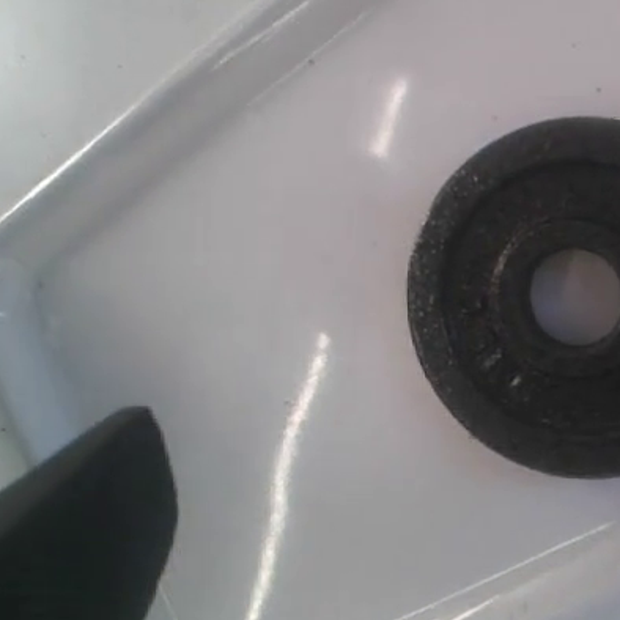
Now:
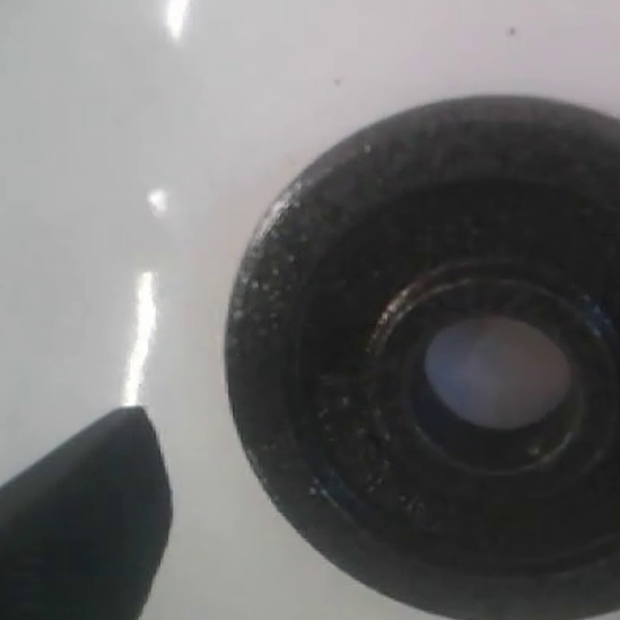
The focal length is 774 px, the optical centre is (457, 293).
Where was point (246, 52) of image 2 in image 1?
[437, 130]
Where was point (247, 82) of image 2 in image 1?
[435, 146]
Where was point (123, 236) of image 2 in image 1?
[349, 236]
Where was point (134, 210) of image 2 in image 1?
[358, 220]
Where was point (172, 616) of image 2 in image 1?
[335, 500]
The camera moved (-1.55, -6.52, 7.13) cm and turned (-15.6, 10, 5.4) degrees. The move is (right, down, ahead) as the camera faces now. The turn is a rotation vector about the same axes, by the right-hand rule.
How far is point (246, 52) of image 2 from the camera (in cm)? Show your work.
Same point in image 1: (437, 130)
Lens distortion: small
Without the rotation = (437, 130) rotated by (15.6, -10, -5.4) degrees = (262, -107)
Parallax in y = -107 - 52 = -159 px
Pixels from centre = -107 - 293 = -400 px
Depth = (focal length * move down - pixels from centre * move ahead) / parallax = (774 * (-6.52) - (-400) * 7.13) / (-159) = (-5046.48 - (-2852)) / (-159) = -2194.48 / (-159) = 13.8 cm
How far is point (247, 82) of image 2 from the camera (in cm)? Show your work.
Same point in image 1: (435, 146)
Lens distortion: small
Without the rotation = (435, 146) rotated by (15.6, -10, -5.4) degrees = (262, -87)
Parallax in y = -87 - 82 = -169 px
Pixels from centre = -87 - 293 = -380 px
Depth = (focal length * move down - pixels from centre * move ahead) / parallax = (774 * (-6.52) - (-380) * 7.13) / (-169) = (-5046.48 - (-2709.4)) / (-169) = -2337.08 / (-169) = 13.8 cm
